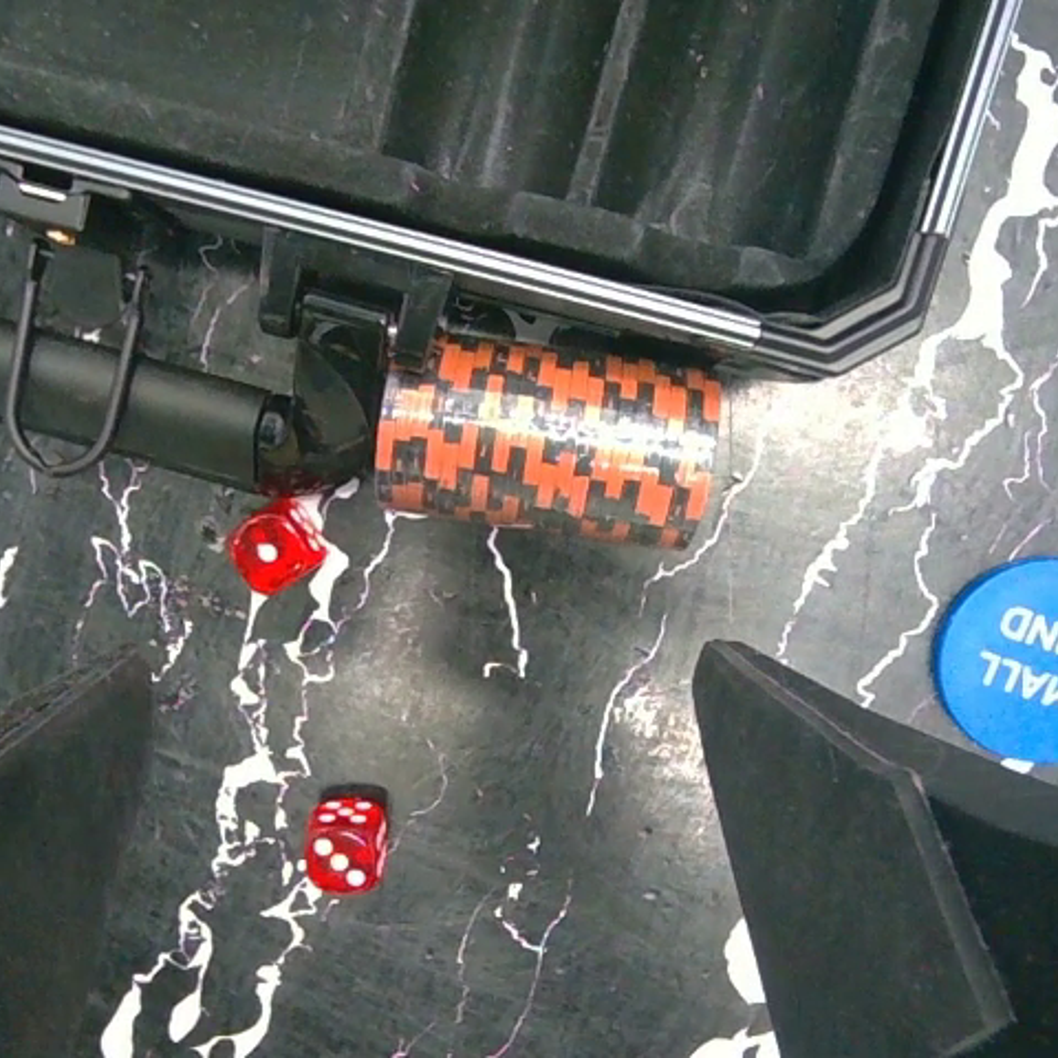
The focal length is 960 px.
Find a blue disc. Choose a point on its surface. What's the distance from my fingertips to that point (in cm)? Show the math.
Where the fingertips would meet: pixel (387, 652), depth ≈ 14.9 cm
Blue disc: pixel (1050, 627), depth ≈ 21.9 cm
Ahead = object depth − fingertip depth = 21.9 − 14.9 = 7.0 cm
Right of the fingertips ≈ 14.9 cm
Down from the fingertips ≈ 0.3 cm
Distance = √(ahead² + right² + down²) = √(7.0² + 14.9² + 0.3²) = 16.5 cm
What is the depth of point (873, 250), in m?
0.17
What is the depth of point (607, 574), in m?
0.23
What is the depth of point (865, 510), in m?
0.22
